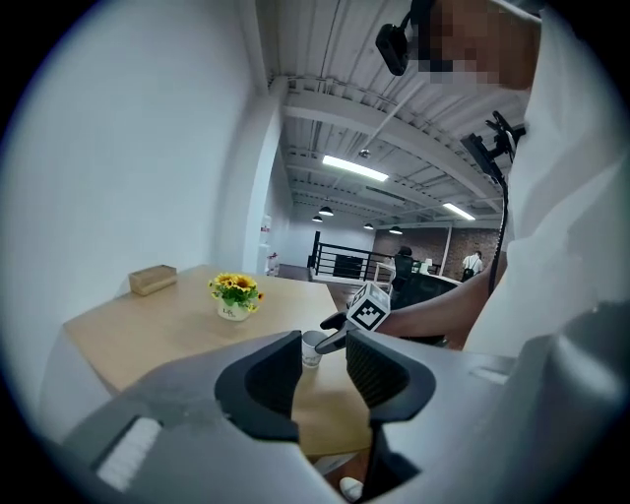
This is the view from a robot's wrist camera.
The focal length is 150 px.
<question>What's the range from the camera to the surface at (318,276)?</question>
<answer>3.90 m</answer>
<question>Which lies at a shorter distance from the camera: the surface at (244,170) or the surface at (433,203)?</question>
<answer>the surface at (244,170)</answer>
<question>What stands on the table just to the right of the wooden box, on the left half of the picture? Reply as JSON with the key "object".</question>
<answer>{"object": "potted yellow flowers"}</answer>
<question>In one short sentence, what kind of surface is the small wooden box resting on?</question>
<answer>It rests on a light wood-coloured tabletop.</answer>
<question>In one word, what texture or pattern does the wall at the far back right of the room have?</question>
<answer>Brick</answer>
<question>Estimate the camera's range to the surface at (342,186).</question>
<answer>4.23 m</answer>
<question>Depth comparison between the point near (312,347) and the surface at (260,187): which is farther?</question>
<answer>the surface at (260,187)</answer>
